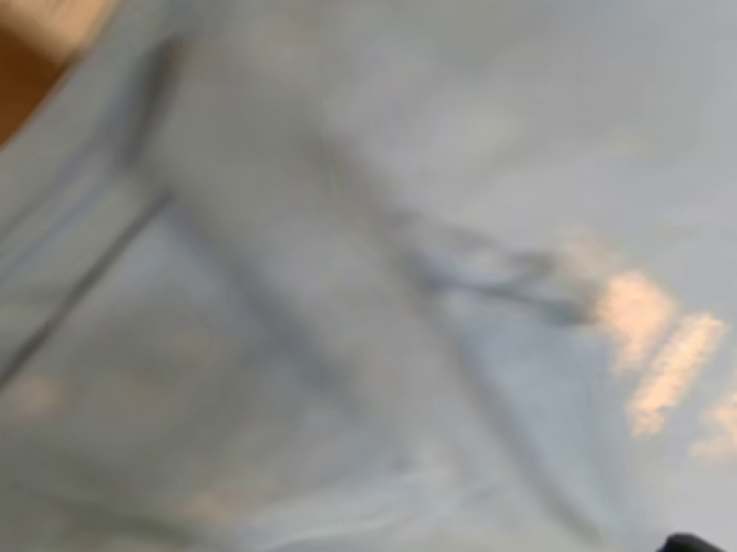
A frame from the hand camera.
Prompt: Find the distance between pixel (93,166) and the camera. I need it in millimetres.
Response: 174 millimetres.

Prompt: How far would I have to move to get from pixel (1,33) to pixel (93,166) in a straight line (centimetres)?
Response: 3.7 centimetres.

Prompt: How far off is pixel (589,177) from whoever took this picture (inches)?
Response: 8.6 inches.

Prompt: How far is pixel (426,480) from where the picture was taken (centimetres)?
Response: 22.1 centimetres.

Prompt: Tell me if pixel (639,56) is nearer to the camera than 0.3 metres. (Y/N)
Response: Y.

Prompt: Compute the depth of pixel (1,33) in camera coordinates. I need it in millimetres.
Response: 163 millimetres.

